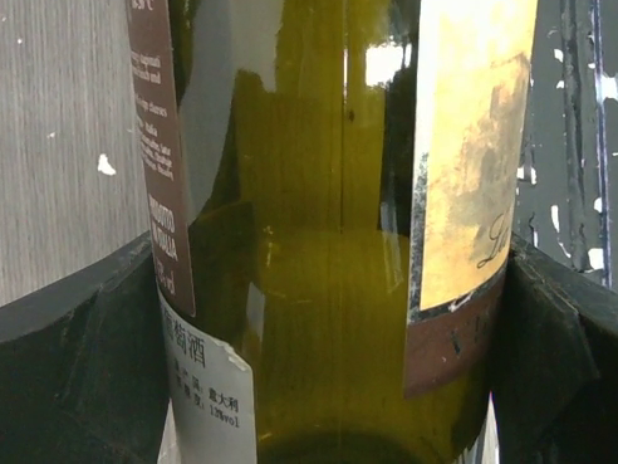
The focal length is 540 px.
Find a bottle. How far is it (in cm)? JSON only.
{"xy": [333, 14], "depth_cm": 6.9}
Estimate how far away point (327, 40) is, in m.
0.070
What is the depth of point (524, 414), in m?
0.101
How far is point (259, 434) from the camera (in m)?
0.091
